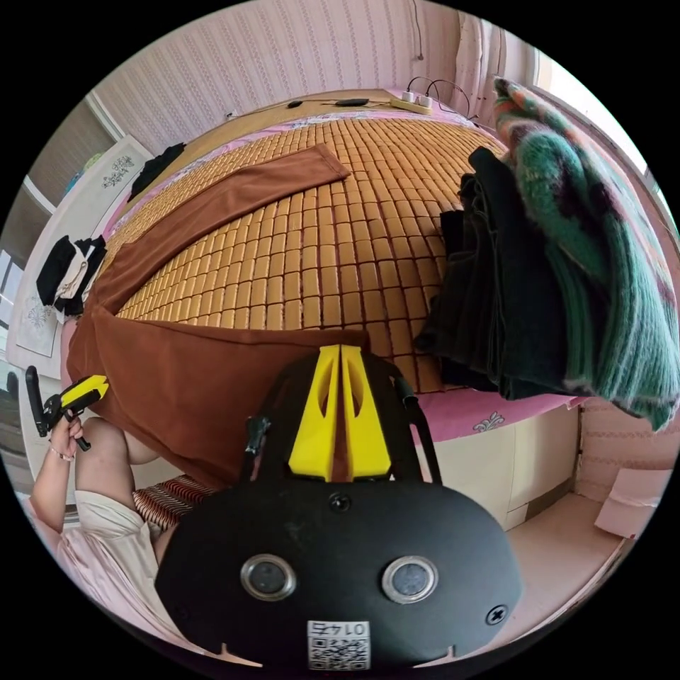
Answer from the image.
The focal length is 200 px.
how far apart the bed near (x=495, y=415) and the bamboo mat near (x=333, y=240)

34.4 centimetres

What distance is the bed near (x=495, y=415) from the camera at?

20.8 centimetres

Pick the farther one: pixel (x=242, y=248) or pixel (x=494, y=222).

Pixel (x=242, y=248)

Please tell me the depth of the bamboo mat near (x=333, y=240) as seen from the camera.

27.9 centimetres

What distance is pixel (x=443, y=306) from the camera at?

18.6 centimetres

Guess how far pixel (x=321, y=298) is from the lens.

26.1 centimetres

